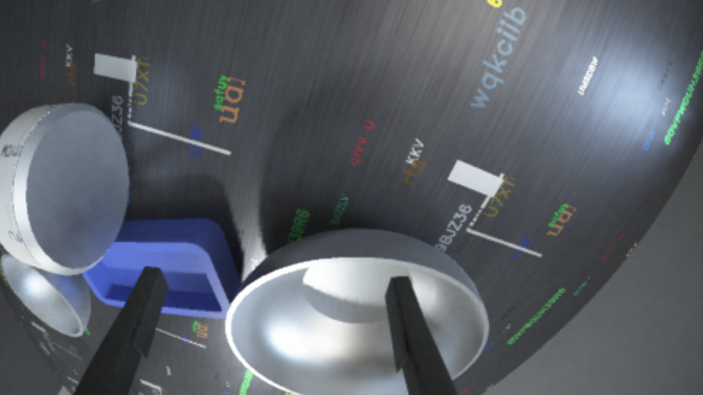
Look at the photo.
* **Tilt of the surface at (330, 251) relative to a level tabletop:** 89 degrees
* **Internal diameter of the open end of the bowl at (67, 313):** 9cm
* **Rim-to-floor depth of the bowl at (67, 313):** 4cm
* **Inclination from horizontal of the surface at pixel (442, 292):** 37 degrees
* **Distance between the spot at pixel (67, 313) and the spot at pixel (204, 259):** 19cm
